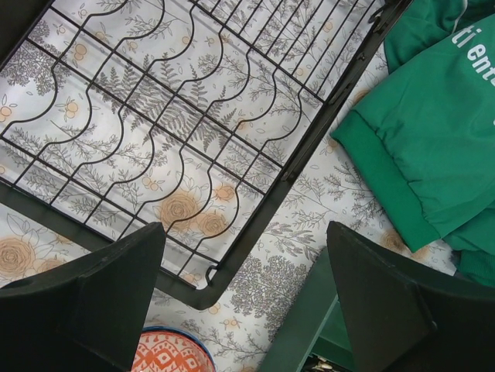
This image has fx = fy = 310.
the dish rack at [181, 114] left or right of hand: Left
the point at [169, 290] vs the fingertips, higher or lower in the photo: Lower
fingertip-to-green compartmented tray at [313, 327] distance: 7.9 in
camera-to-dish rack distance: 13.2 in
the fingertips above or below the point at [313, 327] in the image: Above
